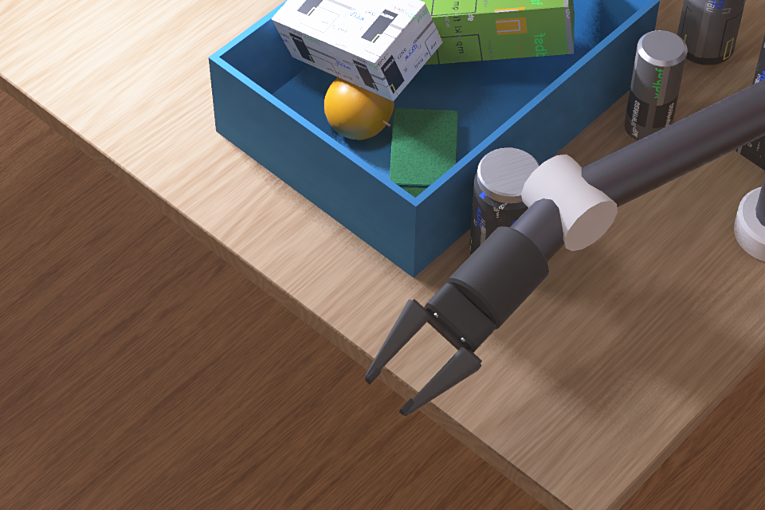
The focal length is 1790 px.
the can at (655, 83) depth (m):
1.92
spatial distance the can at (655, 83) to the box at (361, 39) (m):
0.32
distance from camera to pixel (715, 43) (m):
2.04
